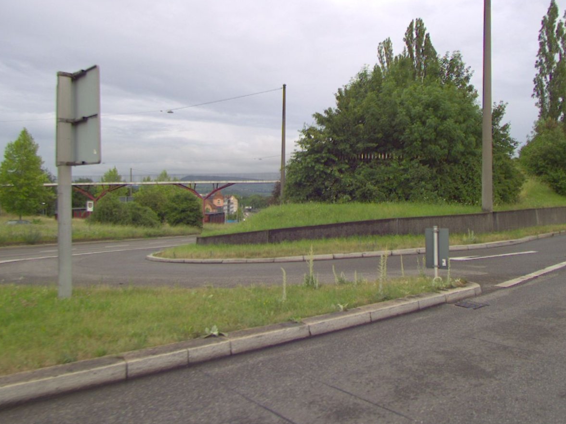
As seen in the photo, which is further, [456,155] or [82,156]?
[456,155]

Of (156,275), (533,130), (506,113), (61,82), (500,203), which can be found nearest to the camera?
(61,82)

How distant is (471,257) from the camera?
14441 millimetres

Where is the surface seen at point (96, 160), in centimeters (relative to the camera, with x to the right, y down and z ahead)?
(-300, -79, 766)

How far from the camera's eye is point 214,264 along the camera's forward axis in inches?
642

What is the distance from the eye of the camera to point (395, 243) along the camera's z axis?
55.7ft

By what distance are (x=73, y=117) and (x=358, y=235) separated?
12.2 metres

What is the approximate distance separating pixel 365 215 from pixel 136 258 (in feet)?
35.1

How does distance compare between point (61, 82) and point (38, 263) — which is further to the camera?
point (38, 263)

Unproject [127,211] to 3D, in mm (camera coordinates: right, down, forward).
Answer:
(-15935, -71, 49104)

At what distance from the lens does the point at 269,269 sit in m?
13.4

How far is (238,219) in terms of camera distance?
24.1 metres

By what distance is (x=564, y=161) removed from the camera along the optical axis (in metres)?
38.3

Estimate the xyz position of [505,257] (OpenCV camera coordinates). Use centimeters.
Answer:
(654, 129, 1414)

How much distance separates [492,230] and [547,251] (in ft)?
17.2

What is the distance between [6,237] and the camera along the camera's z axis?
99.4ft

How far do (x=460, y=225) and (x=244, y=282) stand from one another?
11899 millimetres

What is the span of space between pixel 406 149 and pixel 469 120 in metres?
3.69

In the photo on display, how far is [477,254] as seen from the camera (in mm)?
15001

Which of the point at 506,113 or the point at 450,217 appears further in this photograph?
the point at 506,113

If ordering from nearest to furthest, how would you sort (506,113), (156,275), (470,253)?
(156,275), (470,253), (506,113)

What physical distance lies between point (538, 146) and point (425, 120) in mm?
19621

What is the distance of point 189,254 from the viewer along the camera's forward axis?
19.5 meters
